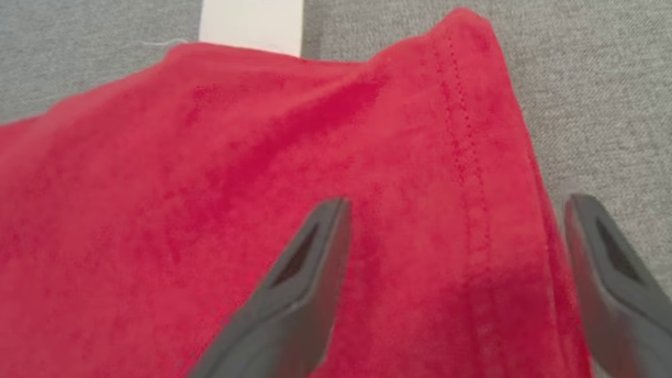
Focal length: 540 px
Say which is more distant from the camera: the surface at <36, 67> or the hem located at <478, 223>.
surface at <36, 67>
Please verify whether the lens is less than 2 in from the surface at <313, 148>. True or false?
false
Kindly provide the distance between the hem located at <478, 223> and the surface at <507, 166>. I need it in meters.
0.017
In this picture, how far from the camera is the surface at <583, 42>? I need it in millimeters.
148
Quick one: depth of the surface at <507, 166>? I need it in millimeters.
127
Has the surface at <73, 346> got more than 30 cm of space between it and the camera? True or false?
false
